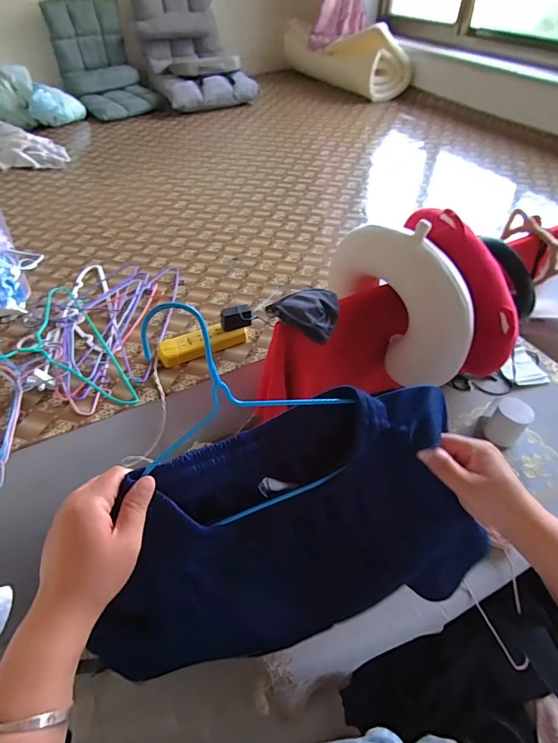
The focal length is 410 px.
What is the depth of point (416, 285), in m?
0.726
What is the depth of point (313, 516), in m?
0.349
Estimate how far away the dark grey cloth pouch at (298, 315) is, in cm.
67.8
